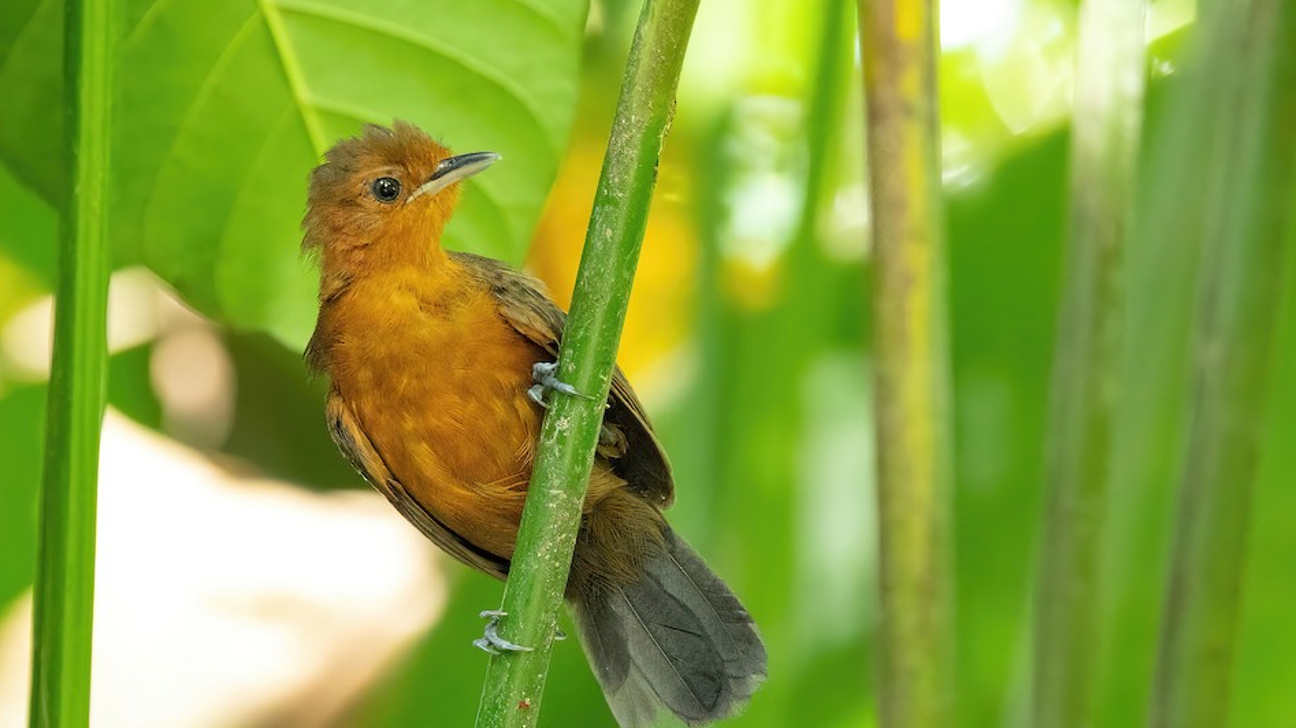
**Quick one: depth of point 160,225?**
50.4 centimeters

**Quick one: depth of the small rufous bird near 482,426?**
46.7 centimeters

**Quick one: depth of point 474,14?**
50.5 centimeters

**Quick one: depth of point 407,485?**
47.1 centimeters

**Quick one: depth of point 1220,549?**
44.1 centimeters

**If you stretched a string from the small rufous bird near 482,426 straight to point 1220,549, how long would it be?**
14.2 centimeters

